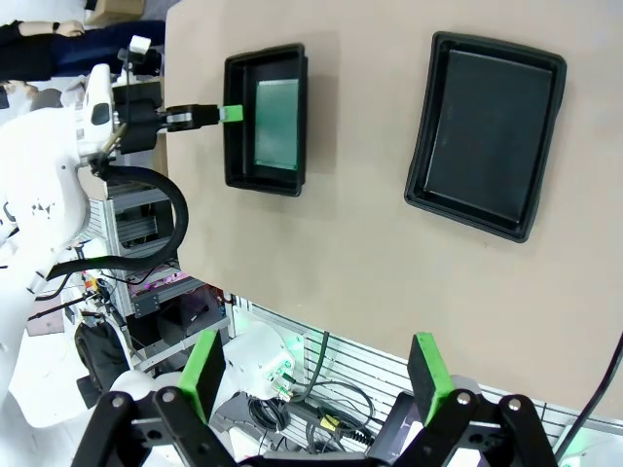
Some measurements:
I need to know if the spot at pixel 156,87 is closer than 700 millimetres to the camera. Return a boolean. True
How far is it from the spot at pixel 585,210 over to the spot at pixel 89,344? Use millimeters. I'd say 1926 millimetres.
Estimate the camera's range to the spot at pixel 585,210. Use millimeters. Depth: 273 millimetres.
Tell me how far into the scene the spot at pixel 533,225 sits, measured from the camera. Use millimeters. It's 313 millimetres away.
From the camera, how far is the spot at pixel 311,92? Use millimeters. Somewhere near 438 millimetres.
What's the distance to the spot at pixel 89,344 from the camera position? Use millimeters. It's roughly 1472 millimetres from the lens.
